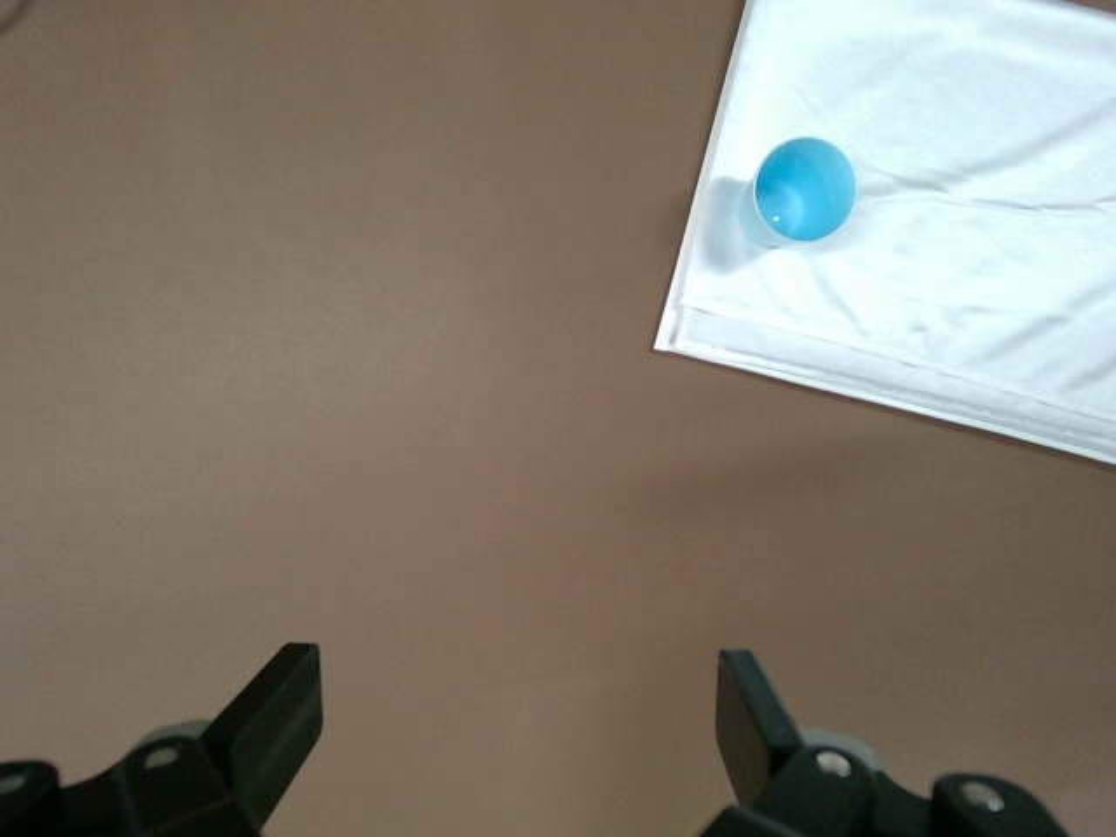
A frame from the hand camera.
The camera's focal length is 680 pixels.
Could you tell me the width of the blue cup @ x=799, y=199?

76 millimeters.

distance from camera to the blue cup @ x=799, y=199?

515 millimeters.

